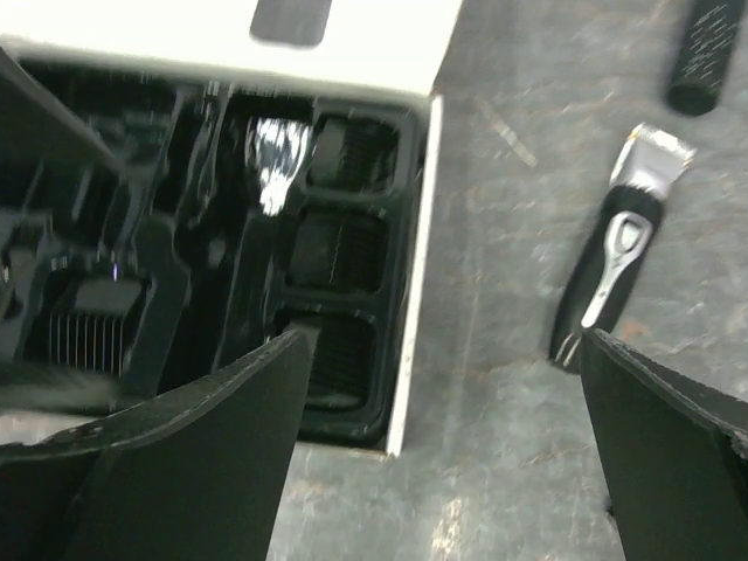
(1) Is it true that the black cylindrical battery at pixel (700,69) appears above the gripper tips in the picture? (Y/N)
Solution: Y.
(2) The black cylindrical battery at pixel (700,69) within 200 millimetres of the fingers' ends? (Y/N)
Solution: N.
